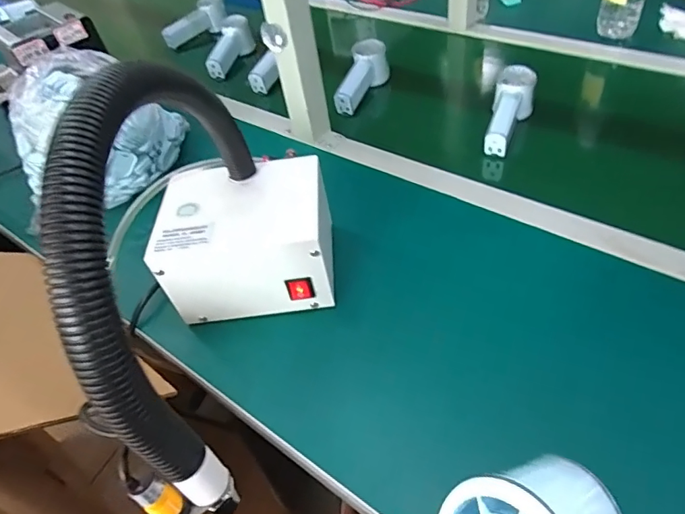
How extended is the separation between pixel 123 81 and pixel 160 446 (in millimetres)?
209

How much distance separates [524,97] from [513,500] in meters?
0.63

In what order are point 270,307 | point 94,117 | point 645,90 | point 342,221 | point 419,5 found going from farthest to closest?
point 645,90
point 419,5
point 342,221
point 270,307
point 94,117

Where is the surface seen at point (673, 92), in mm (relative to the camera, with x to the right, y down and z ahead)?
(899, -447, 1258)

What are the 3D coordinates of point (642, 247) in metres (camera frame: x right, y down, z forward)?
(0.328, -0.011, 0.507)

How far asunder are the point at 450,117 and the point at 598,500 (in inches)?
39.58

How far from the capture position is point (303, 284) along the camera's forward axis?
1.562 ft

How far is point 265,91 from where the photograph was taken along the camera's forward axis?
86.7 centimetres

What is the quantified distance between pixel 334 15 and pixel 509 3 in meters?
0.46

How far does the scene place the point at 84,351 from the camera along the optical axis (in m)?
0.23

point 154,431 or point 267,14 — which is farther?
point 267,14

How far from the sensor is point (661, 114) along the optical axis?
1297mm

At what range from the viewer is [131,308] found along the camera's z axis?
1.709 ft

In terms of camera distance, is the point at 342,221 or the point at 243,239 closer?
the point at 243,239

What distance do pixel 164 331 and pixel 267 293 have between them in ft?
0.37

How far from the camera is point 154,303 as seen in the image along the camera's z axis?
535 mm

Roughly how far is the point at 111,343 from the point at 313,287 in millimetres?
261

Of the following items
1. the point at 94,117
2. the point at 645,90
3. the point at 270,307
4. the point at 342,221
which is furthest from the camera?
the point at 645,90

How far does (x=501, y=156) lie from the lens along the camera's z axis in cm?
64.3

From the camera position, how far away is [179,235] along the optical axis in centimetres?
45.6

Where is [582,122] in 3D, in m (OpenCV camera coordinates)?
(0.509, -0.285, 0.991)

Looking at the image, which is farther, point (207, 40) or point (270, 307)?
point (207, 40)

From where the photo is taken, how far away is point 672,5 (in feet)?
2.94
